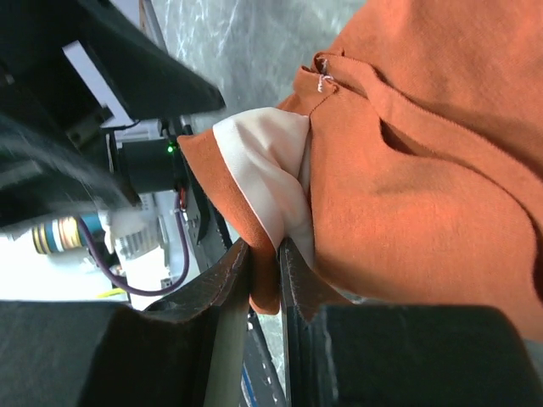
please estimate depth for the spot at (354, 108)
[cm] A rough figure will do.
11 cm

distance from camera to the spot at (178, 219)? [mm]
476 mm

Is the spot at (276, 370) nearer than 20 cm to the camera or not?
no

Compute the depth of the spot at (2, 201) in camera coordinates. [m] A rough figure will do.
0.15 m

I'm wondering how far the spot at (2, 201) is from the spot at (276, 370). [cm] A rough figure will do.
20 cm

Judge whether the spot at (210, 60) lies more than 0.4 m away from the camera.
no

